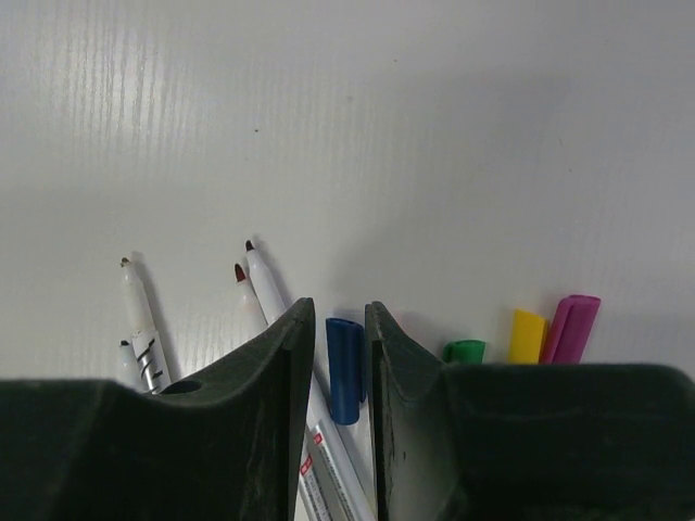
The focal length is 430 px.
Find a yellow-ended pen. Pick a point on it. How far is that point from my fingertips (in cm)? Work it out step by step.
Where the fingertips would meet: at (346, 305), depth ~ 14.9 cm
Yellow-ended pen: at (529, 328), depth ~ 16.1 cm
Forward = object depth - fingertip depth = 16.1 - 14.9 = 1.2 cm
Right of the fingertips ~ 6.9 cm
Down from the fingertips ~ 1.0 cm
Straight-line distance = sqrt(forward**2 + right**2 + down**2) = sqrt(1.2**2 + 6.9**2 + 1.0**2) = 7.1 cm
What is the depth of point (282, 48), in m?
0.161
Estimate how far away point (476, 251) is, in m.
0.166
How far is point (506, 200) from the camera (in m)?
0.164
